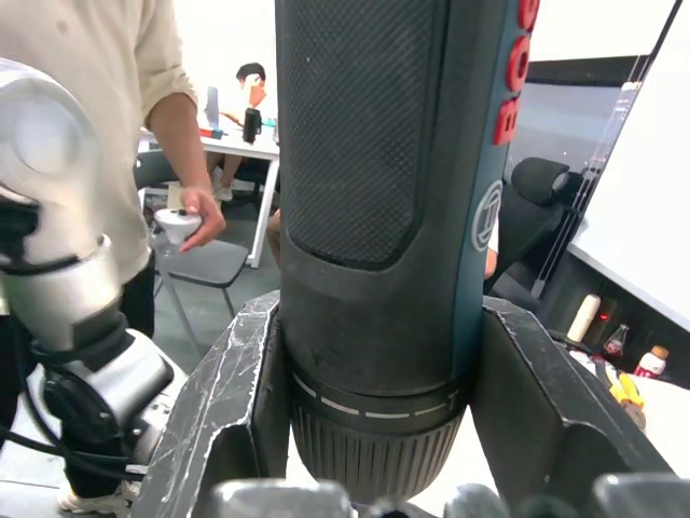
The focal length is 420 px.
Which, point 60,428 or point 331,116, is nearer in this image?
point 331,116

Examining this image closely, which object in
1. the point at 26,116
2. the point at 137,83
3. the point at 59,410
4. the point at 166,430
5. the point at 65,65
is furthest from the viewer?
the point at 137,83

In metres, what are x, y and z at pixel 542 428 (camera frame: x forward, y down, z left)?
(0.061, 0.025, -0.029)

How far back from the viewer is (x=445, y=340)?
71mm

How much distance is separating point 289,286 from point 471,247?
0.03 m

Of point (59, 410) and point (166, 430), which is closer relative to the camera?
point (166, 430)

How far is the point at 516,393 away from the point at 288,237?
0.04m

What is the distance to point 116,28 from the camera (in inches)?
21.54

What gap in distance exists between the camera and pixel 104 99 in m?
0.56

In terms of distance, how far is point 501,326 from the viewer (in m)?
0.07

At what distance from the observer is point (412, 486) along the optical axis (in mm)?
87

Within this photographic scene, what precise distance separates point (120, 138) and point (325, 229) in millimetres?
658

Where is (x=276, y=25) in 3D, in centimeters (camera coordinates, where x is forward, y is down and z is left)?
(6.5, -3.6, 1.1)

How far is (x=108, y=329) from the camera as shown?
0.30m

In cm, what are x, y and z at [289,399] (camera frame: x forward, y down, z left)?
(8.4, 2.9, 1.1)

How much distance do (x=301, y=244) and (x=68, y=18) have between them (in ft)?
1.93

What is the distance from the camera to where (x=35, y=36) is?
0.46m

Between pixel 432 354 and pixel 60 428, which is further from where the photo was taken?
pixel 60 428

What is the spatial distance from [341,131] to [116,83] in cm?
63.9

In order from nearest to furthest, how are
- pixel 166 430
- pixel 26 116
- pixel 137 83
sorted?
pixel 166 430
pixel 26 116
pixel 137 83

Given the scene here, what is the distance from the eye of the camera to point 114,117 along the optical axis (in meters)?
0.59

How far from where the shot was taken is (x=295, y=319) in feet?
0.24

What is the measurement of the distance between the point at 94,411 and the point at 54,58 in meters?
0.42
